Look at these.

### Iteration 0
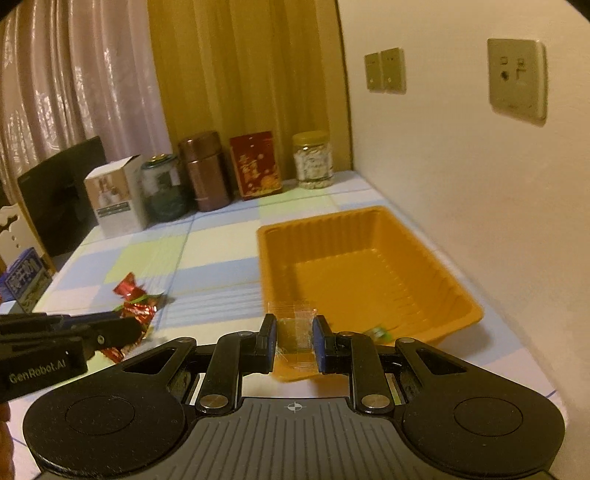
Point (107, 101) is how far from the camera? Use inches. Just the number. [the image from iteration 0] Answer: 46.1
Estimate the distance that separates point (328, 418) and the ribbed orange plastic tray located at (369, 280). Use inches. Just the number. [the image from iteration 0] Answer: 14.0

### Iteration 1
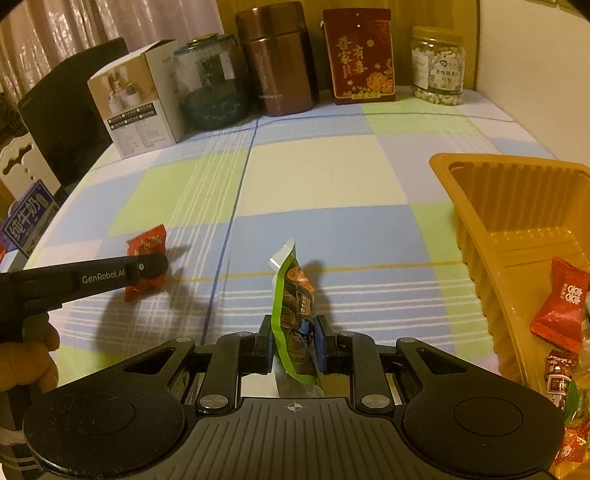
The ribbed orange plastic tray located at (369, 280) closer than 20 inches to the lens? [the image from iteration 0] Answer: yes
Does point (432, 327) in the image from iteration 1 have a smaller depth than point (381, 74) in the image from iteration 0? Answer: yes

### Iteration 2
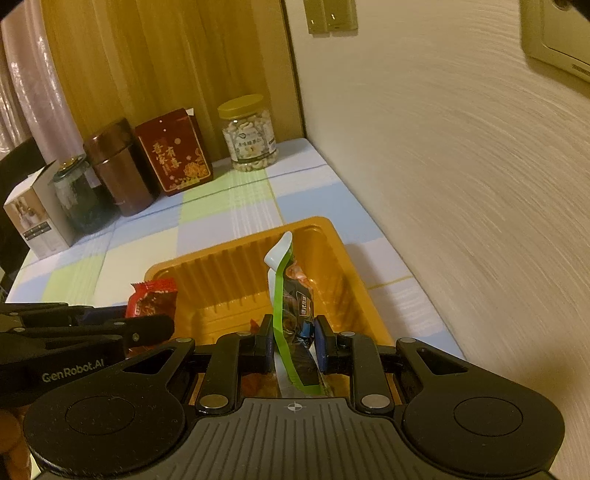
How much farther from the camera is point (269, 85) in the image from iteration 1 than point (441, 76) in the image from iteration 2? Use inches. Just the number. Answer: 9.0
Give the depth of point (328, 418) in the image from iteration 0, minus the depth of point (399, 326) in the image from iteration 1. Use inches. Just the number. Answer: -4.7
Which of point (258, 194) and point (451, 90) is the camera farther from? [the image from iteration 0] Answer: point (258, 194)
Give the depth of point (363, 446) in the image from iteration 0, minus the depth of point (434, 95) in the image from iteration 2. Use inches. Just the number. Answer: -5.0
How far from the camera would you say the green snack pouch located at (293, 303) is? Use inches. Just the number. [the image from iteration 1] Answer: 5.5
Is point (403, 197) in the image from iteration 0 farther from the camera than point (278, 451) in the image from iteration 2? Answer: yes
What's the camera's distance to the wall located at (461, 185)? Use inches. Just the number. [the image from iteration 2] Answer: 7.1
